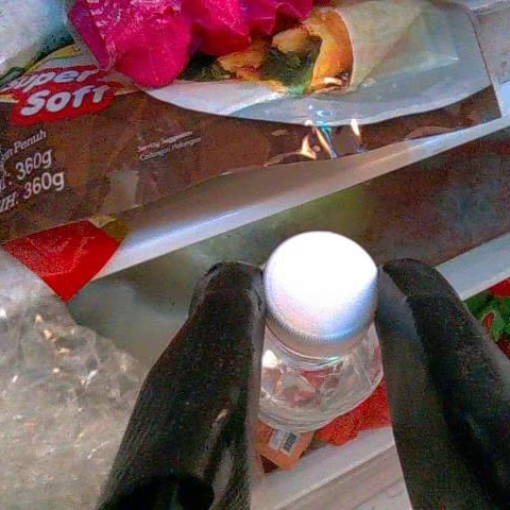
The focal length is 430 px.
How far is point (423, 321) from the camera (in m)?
0.072
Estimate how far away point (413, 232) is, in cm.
39.1
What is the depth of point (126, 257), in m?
0.150
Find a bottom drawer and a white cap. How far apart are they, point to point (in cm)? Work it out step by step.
Bottom drawer: pixel (485, 209), depth ≈ 39.8 cm
White cap: pixel (320, 275), depth ≈ 9.6 cm
Difference in the image plane ≈ 17.9 cm
Depth difference = 39.8 - 9.6 = 30.2 cm
Total distance = √(difference in the image plane² + depth difference²) = √(17.9² + 30.2²) = 35.1 cm
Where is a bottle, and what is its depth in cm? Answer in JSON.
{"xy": [326, 390], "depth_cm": 13.0}
